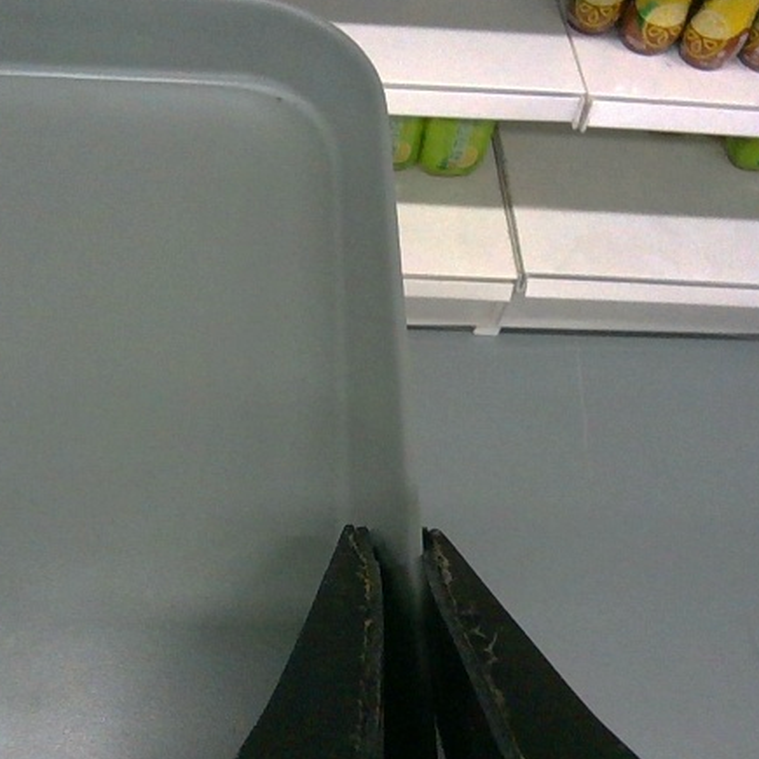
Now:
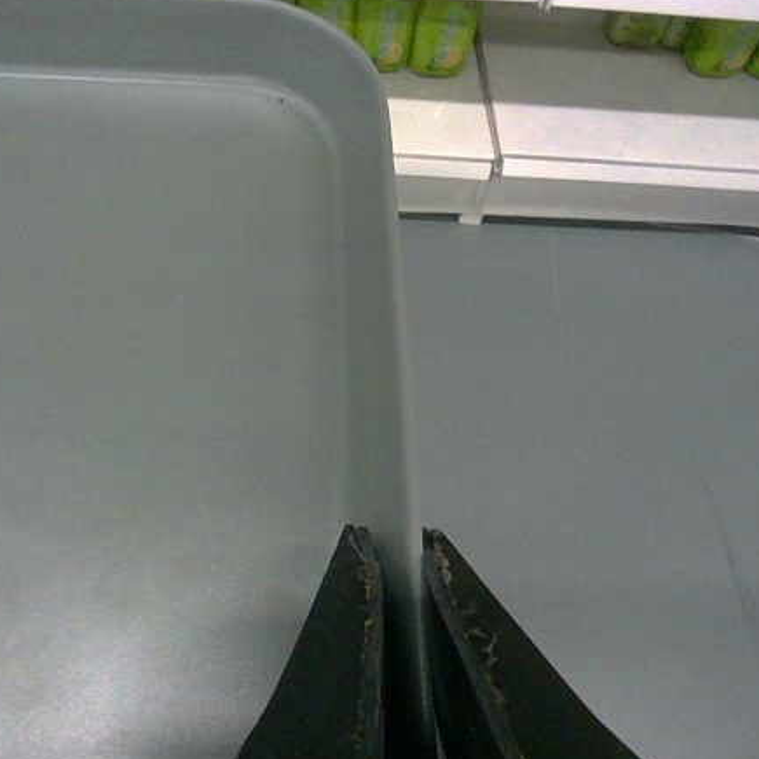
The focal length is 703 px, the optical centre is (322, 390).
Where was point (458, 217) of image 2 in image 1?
[473, 328]
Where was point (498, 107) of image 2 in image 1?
[519, 212]
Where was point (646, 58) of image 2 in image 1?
[681, 145]
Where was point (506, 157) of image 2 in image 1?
[530, 277]
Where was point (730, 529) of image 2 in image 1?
out of view
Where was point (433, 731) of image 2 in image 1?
on the gripper
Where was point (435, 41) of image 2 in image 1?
[449, 141]
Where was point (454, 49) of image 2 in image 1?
[470, 149]
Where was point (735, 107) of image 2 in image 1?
out of view
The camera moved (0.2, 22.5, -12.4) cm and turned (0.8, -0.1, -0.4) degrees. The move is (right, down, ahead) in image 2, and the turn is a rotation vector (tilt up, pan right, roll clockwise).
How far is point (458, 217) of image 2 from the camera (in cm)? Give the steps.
Same point in image 1: (473, 328)
Lens distortion: small
With the camera's turn undone = (473, 328) rotated by (-0.8, 0.1, 0.4) degrees = (475, 339)
Parallax in y = 339 − 217 = 122 px
Pixels from centre = 339 − 390 = -51 px
Depth = (focal length × move down − pixels from centre × move ahead) ÷ parallax = (703 × 22.5 − (-51) × (-12.4)) ÷ 122 = (15817.5 − 632.4) ÷ 122 = 15185.1 ÷ 122 = 124.5 cm
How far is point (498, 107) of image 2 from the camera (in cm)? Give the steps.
Same point in image 1: (519, 212)
Lens distortion: small
With the camera's turn undone = (519, 212) rotated by (-0.8, 0.1, 0.4) degrees = (521, 224)
Parallax in y = 224 − 107 = 117 px
Pixels from centre = 224 − 390 = -166 px
Depth = (focal length × move down − pixels from centre × move ahead) ÷ parallax = (703 × 22.5 − (-166) × (-12.4)) ÷ 117 = (15817.5 − 2058.4) ÷ 117 = 13759.1 ÷ 117 = 117.6 cm
